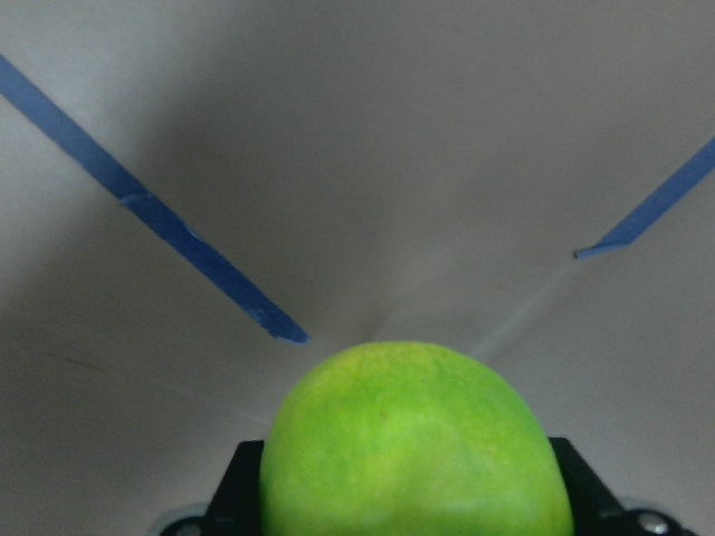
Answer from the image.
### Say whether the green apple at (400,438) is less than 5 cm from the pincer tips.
Yes

